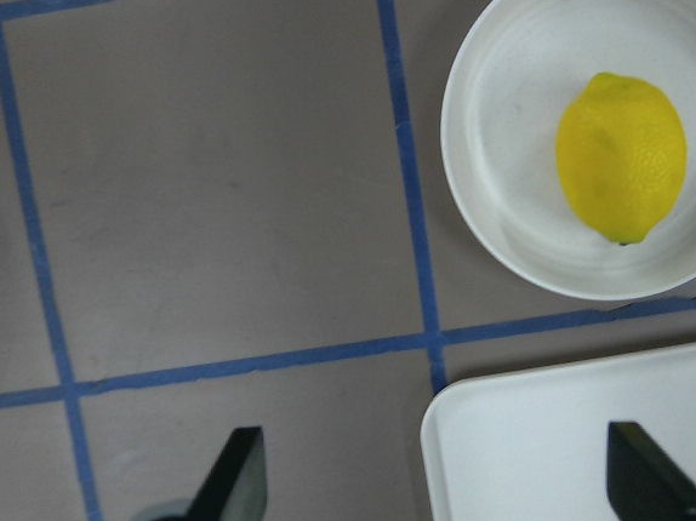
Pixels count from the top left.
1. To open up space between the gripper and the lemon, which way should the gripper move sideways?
left
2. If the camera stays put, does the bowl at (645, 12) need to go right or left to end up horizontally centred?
left
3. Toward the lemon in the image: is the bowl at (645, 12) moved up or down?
down
